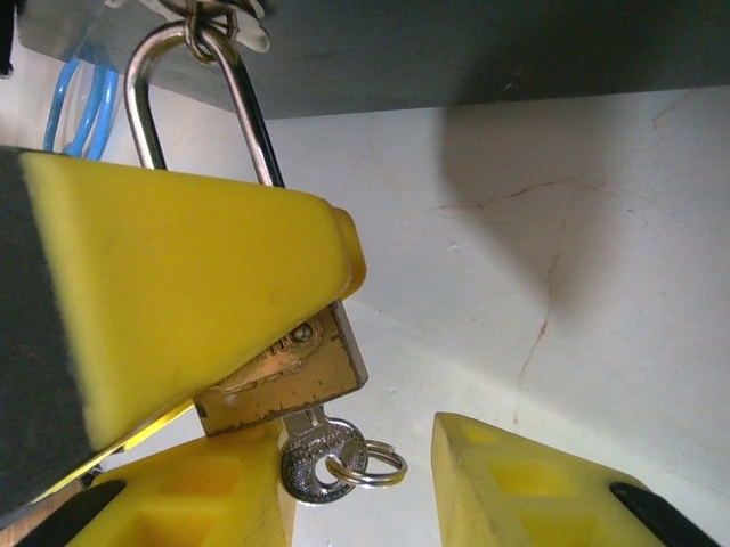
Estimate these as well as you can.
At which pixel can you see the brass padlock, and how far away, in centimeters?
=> (x=286, y=382), 7.2 centimeters
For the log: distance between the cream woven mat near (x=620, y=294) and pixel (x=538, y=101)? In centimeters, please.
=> Not found
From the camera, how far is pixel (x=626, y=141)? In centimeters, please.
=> 9.5
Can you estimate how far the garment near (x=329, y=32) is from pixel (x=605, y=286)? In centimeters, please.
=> No garment in view
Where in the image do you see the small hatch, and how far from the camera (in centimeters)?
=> Small hatch not visible
